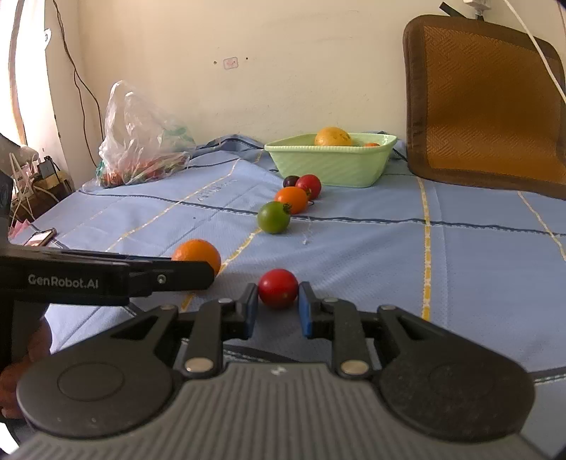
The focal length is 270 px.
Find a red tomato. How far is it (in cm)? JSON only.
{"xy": [277, 287], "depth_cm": 14.2}
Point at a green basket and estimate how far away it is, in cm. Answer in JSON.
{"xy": [332, 166], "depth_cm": 31.9}
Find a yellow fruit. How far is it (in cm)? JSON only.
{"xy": [332, 137], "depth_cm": 40.4}
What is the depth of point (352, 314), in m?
0.09
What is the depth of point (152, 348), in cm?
6.1
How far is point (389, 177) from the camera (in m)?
0.35
